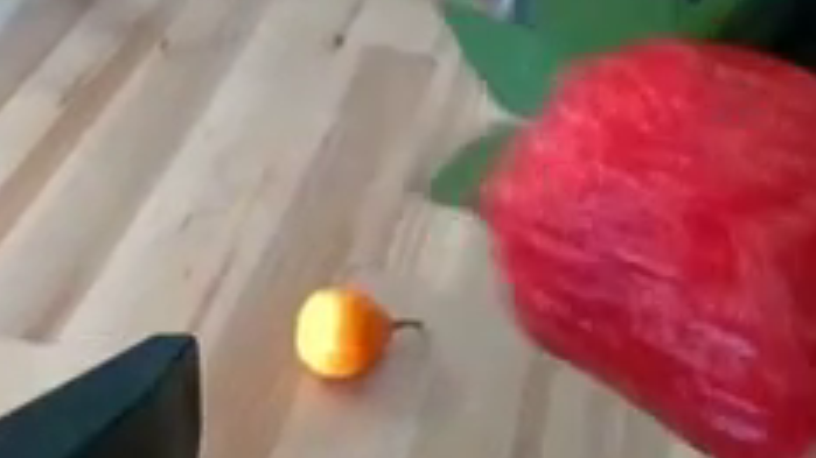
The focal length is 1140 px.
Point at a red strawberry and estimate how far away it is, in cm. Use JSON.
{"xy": [677, 190], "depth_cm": 8.0}
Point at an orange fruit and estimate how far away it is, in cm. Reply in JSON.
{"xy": [348, 326], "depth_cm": 40.1}
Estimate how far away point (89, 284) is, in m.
0.437
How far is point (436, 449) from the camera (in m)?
0.389
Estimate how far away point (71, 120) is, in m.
0.521
